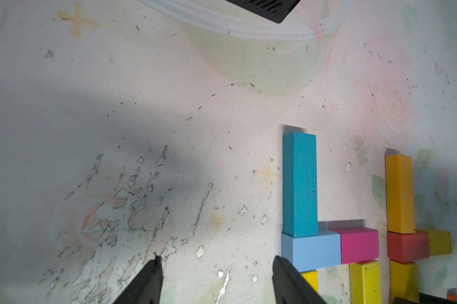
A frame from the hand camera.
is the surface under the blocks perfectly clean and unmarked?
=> no, it's covered in scuffs, dark marks and faint colored stains.
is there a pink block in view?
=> yes, there's a pink one among the blocks on the right.
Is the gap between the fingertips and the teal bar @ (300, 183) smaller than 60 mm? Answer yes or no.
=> no
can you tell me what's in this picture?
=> a group of colorful blocks sits on a worn, marked-up white surface, with dark gripper tips at the bottom edge and part of a clear round-edged object at the top.
